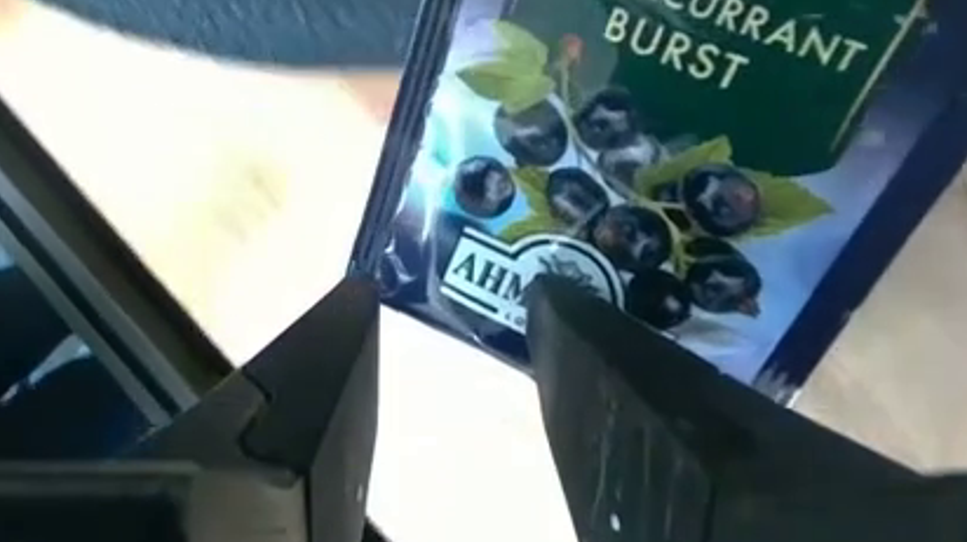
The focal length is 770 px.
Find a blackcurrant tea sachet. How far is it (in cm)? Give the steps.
Pixel: (719, 69)
Opposite edges: (411, 50), (920, 216)
Size in pixels = √((920 - 411)² + (216 - 50)²) = 535 px
Actual size ≈ 6.7 cm
Depth = focal length × actual size / size in pixels = 770 × 6.7 / 535 = 9.6 cm
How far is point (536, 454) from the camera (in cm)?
13.6
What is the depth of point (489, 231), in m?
0.110
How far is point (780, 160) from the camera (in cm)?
9.3
